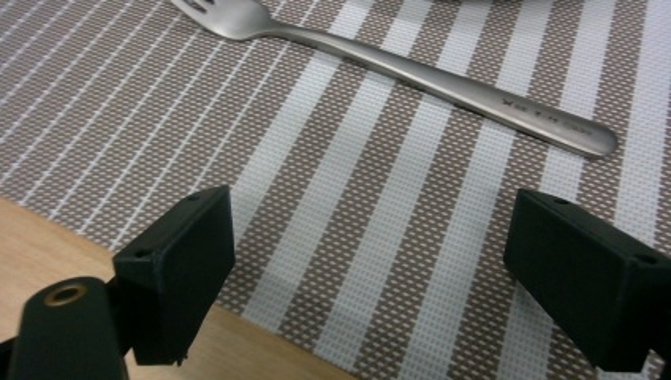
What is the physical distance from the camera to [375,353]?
0.302 feet

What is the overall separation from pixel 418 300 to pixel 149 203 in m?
0.090

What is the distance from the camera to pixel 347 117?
0.122 meters

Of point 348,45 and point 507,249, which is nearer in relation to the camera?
point 507,249

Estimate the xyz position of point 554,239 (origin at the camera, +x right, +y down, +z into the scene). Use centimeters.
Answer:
(4.6, 1.1, 7.2)

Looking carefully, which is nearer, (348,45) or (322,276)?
(322,276)

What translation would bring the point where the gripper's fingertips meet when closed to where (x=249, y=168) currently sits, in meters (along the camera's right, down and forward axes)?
(-0.038, -0.014, 0.003)

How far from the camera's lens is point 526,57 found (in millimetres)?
129

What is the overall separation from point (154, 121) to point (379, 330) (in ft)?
0.345

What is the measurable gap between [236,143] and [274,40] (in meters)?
0.048

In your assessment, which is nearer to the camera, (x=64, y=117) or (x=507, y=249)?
(x=507, y=249)

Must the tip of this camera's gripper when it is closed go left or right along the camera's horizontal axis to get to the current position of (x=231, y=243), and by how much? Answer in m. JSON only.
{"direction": "left", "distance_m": 0.037}

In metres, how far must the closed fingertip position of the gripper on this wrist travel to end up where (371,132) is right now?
0.027

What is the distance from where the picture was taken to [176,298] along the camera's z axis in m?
0.064

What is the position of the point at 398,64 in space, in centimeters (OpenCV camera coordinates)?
(2.3, -4.6, 12.5)

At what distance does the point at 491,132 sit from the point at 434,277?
5.4 cm

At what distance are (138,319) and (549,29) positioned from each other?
16.4cm

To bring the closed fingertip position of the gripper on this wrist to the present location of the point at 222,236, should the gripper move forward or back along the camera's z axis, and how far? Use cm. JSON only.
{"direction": "back", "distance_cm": 3.0}

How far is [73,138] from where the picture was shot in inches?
4.87

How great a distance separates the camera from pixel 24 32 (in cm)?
14.6

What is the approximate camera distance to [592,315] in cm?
6.4

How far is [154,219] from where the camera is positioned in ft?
0.361

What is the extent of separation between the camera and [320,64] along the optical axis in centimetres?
13.2

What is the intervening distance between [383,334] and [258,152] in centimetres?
7.0

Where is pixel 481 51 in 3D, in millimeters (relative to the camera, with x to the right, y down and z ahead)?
(56, -53, 131)
